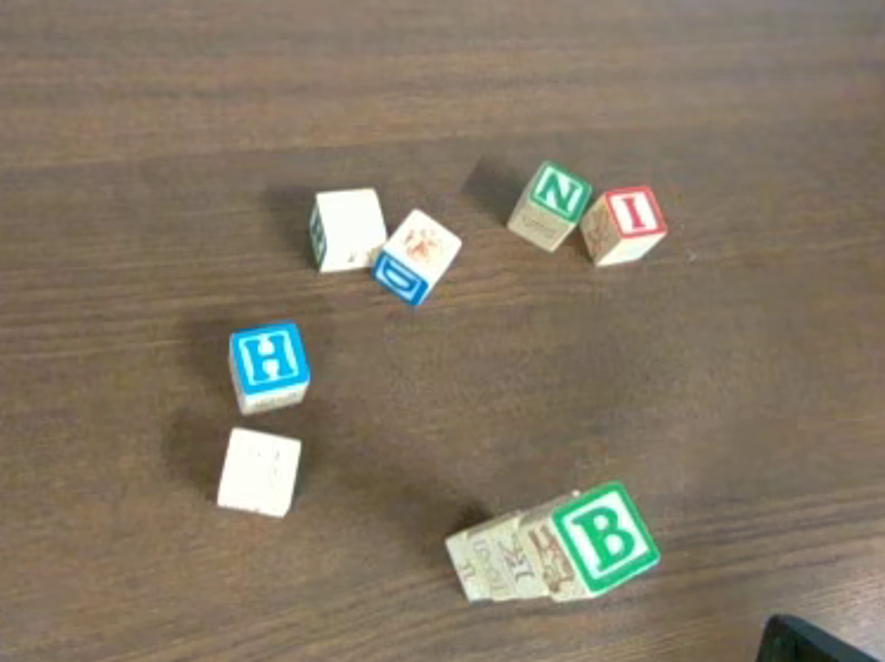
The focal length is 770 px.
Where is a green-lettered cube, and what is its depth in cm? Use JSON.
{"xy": [557, 192], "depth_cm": 40.9}
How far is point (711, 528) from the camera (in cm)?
39.9
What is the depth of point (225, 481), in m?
0.32
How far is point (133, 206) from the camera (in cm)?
38.8
